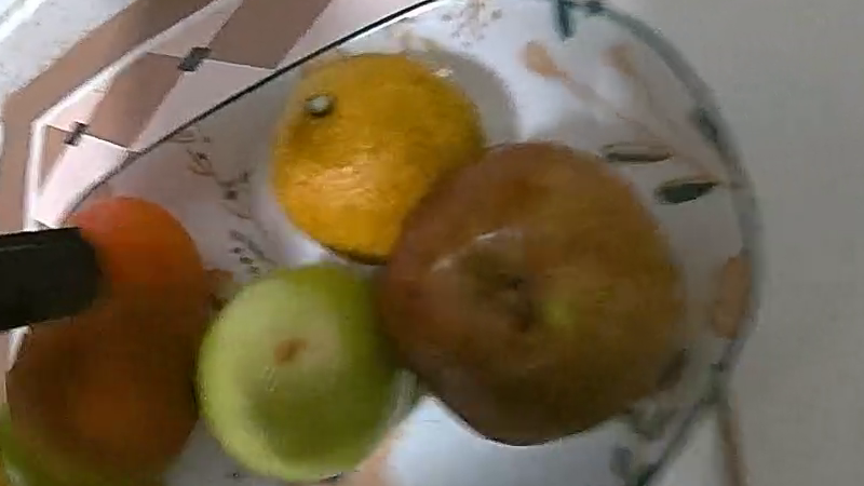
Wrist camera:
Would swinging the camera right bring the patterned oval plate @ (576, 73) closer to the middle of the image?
yes

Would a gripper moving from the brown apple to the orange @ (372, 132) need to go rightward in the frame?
no

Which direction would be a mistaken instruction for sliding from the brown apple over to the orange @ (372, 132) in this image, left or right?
right

